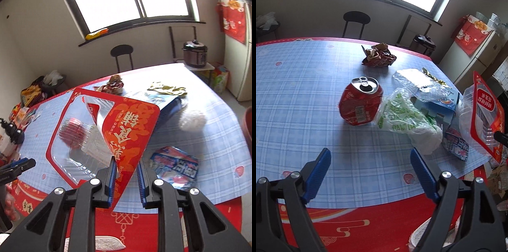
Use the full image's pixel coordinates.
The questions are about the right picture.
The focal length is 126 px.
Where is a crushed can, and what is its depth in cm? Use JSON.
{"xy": [360, 103], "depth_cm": 23.0}
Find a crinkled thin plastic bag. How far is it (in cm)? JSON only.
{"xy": [407, 122], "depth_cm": 25.6}
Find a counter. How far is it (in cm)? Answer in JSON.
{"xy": [289, 109], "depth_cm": 25.6}
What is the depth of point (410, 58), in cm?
54.7
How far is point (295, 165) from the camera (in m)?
0.20
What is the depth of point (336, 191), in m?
0.20
